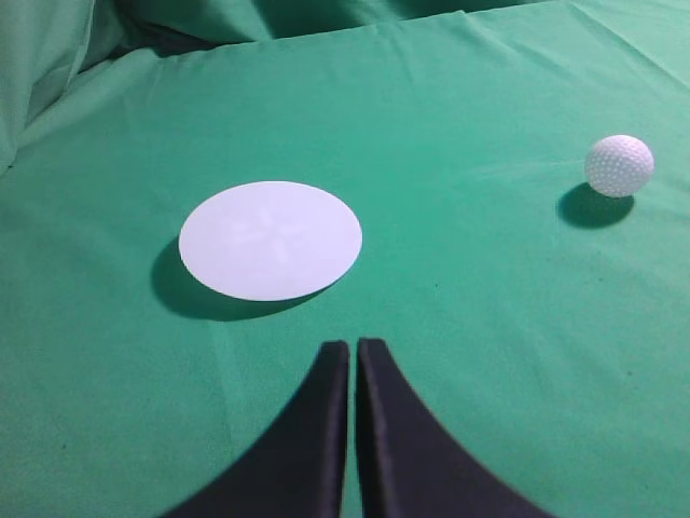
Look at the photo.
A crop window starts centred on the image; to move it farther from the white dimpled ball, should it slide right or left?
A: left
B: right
A
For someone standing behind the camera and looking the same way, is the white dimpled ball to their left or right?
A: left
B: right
B
